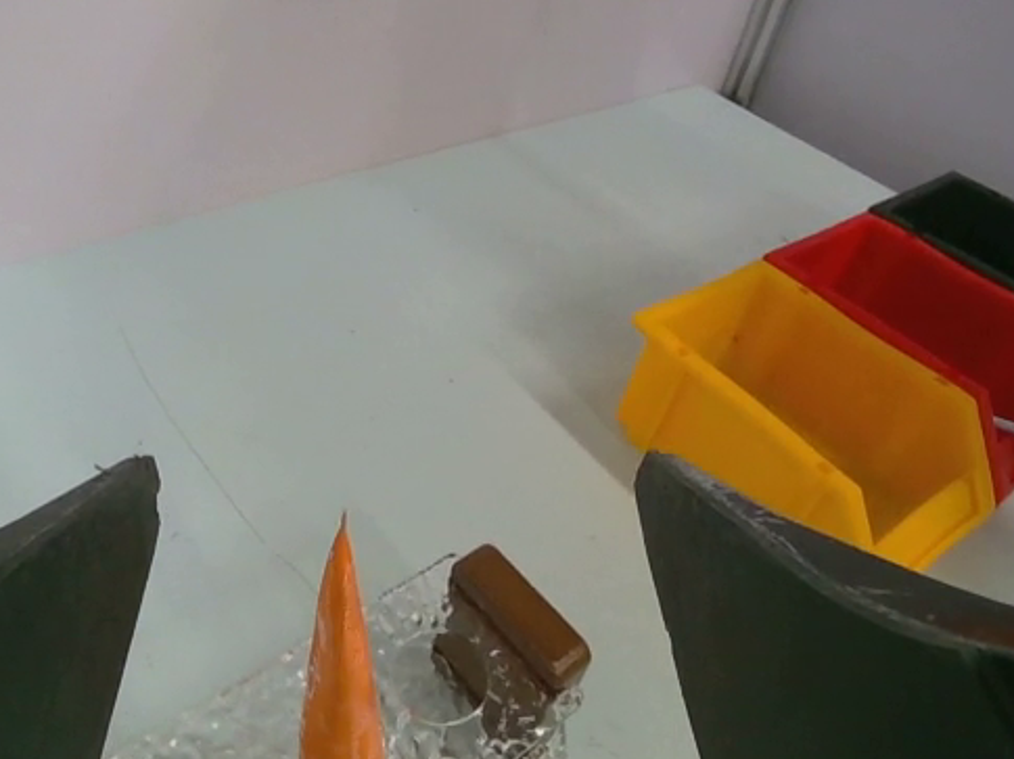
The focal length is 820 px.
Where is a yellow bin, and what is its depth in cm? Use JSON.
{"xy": [808, 389], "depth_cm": 49.0}
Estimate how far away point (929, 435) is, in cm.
43.8
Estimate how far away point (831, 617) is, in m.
0.084
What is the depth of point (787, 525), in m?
0.112
